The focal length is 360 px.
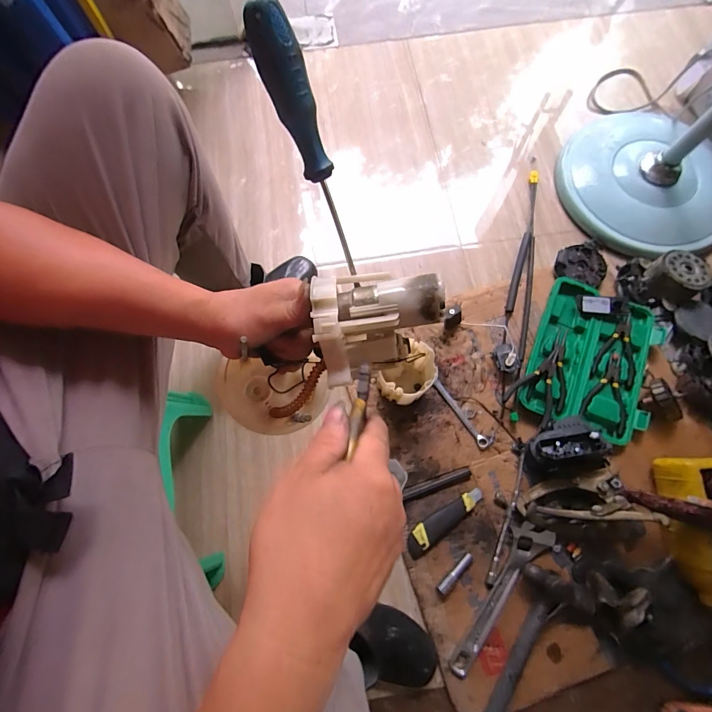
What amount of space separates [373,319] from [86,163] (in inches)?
12.11

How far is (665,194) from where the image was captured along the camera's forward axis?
2.701 ft

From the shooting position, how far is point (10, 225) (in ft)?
0.934

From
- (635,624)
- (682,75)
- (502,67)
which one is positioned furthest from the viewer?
(502,67)

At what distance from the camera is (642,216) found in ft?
2.715

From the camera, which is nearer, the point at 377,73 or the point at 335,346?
the point at 335,346

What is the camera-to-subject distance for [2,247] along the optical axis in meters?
0.276

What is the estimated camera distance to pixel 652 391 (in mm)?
680

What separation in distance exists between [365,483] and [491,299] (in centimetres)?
68.0

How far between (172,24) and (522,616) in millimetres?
1392

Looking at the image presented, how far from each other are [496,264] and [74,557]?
2.766ft

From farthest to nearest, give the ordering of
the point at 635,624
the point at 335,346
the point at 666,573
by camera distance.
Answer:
the point at 666,573, the point at 635,624, the point at 335,346

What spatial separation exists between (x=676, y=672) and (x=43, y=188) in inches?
42.52

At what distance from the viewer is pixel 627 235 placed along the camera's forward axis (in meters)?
0.825

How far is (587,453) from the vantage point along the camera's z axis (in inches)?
24.24

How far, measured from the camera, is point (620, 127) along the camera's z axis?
91.3 cm

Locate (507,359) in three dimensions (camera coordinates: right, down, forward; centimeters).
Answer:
(29.7, 0.7, 71.0)

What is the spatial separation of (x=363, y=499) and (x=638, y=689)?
0.779 meters

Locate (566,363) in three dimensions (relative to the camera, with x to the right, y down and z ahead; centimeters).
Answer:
(42.3, 1.4, 72.8)

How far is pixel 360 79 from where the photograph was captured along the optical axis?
98.3cm

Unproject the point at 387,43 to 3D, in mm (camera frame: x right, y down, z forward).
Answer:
(88, -870, 1006)

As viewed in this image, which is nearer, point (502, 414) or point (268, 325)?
point (268, 325)

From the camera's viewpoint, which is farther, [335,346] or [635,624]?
[635,624]
